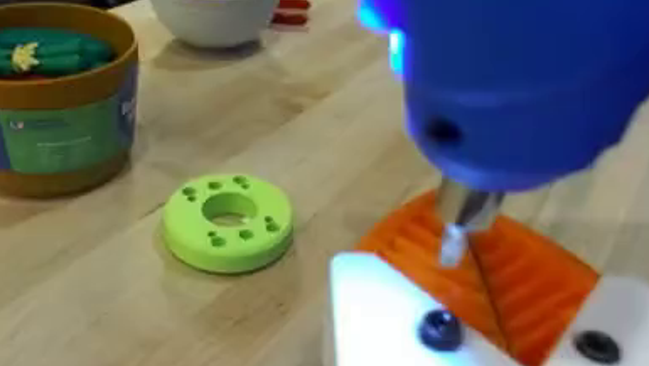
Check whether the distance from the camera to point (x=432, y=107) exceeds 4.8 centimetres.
yes
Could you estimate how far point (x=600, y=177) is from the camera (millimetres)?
Looks like 535 millimetres.
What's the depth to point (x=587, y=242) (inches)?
Around 18.2 inches.
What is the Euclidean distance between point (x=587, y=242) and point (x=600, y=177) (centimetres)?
The distance is about 9.7 centimetres.
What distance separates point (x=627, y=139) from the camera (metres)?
Close to 0.596 metres.
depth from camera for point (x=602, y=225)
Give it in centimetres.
That's 48.1 centimetres.
